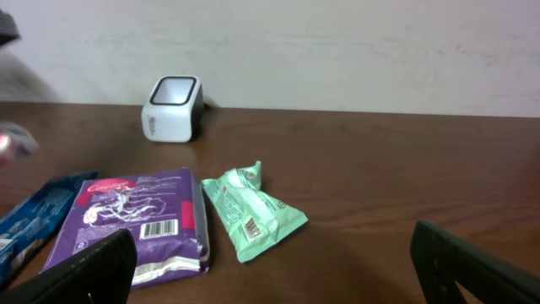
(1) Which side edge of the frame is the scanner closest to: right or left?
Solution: Left
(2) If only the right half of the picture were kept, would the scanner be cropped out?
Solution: Yes
